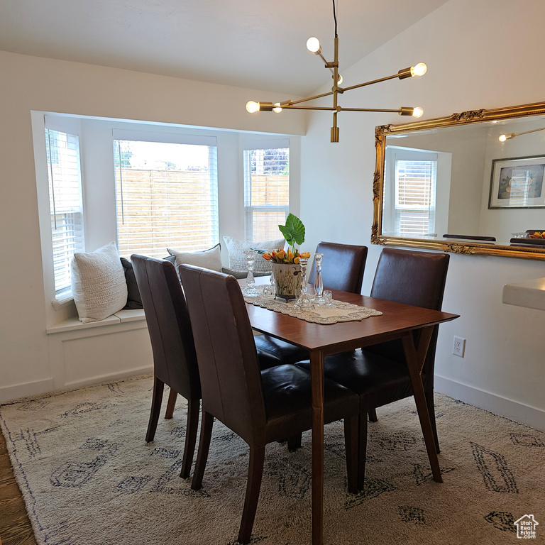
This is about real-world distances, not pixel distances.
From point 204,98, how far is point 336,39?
1.89 meters

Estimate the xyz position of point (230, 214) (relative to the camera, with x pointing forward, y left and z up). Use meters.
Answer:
(4.52, 0.42, 0.58)

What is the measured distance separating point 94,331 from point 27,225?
86cm

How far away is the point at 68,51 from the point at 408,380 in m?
2.84

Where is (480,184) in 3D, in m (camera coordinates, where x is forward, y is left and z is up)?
(2.88, -1.32, 0.56)

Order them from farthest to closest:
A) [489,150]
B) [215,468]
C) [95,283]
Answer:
1. [95,283]
2. [489,150]
3. [215,468]

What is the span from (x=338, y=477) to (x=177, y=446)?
35.0 inches

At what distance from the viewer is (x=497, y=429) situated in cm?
269

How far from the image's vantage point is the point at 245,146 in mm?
4457

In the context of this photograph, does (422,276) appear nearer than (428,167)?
Yes

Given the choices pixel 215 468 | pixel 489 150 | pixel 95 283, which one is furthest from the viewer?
pixel 95 283

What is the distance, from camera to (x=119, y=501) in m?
2.03

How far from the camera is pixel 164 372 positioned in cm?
243

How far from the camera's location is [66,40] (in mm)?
2775

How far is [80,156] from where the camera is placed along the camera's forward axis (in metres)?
3.66

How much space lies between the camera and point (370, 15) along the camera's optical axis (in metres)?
2.95

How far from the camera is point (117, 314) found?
3473mm

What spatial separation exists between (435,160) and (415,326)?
5.32 feet

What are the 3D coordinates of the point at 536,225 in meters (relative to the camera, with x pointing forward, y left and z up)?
(2.61, -1.52, 0.27)

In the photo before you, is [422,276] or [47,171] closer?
[422,276]

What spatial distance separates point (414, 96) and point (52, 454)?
3188mm

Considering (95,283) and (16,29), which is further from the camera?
(95,283)

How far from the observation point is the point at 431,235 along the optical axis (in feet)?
10.5
